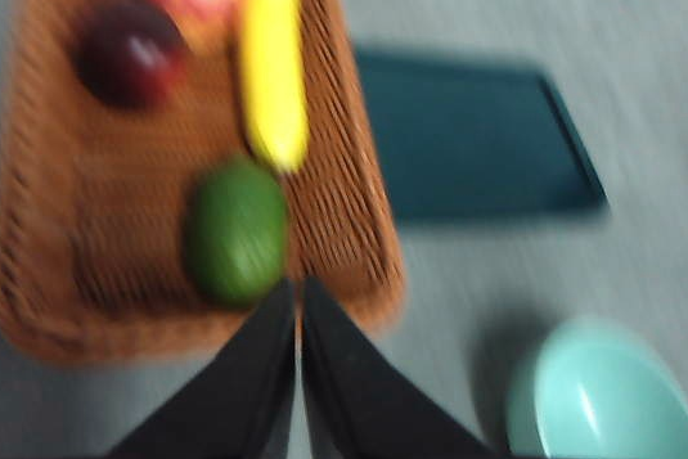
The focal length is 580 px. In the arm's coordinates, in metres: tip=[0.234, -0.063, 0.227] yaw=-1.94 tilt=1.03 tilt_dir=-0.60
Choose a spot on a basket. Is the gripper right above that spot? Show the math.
Basket: at (90, 288)
Spot straight below the gripper: (150, 457)
Gap right in the image ≈ -0.043 m
Gap up in the image ≈ 0.073 m
Image right, in the arm's axes = (cos(yaw), sin(yaw)) = (cos(-1.94), sin(-1.94)) = (-0.361, -0.933)
Image up, in the arm's axes = (-sin(yaw), cos(yaw)) = (0.933, -0.361)
Move = gap right × image right + gap up × image up = -0.043 × (-0.361, -0.933) + 0.073 × (0.933, -0.361) = (0.084, 0.014) m
Target = tip + move = (0.234, -0.063) + (0.084, 0.014) = (0.318, -0.049) m
Distance to move = √(0.084² + 0.014²) = 0.085 m
Lined up (within 0.02 m)? 0.085 ≥ 0.02, so no
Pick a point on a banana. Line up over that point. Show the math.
Banana: at (273, 95)
Spot straight below the gripper: (150, 457)
Gap right in the image ≈ 0.038 m
Gap up in the image ≈ 0.195 m
Image right, in the arm's axes = (cos(yaw), sin(yaw)) = (cos(-1.94), sin(-1.94)) = (-0.361, -0.933)
Image up, in the arm's axes = (-sin(yaw), cos(yaw)) = (0.933, -0.361)
Move = gap right × image right + gap up × image up = 0.038 × (-0.361, -0.933) + 0.195 × (0.933, -0.361) = (0.168, -0.106) m
Target = tip + move = (0.234, -0.063) + (0.168, -0.106) = (0.402, -0.169) m
Distance to move = √(0.168² + (-0.106)²) = 0.199 m
Lined up to begin with (within 0.02 m)? 0.199 ≥ 0.02, so no
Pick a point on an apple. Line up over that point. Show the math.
Apple: at (133, 54)
Spot straight below the gripper: (150, 457)
Gap right in the image ≈ -0.048 m
Gap up in the image ≈ 0.182 m
Image right, in the arm's axes = (cos(yaw), sin(yaw)) = (cos(-1.94), sin(-1.94)) = (-0.361, -0.933)
Image up, in the arm's axes = (-sin(yaw), cos(yaw)) = (0.933, -0.361)
Move = gap right × image right + gap up × image up = -0.048 × (-0.361, -0.933) + 0.182 × (0.933, -0.361) = (0.187, -0.021) m
Target = tip + move = (0.234, -0.063) + (0.187, -0.021) = (0.421, -0.084) m
Distance to move = √(0.187² + (-0.021)²) = 0.188 m
Lined up to begin with (within 0.02 m)? 0.188 ≥ 0.02, so no
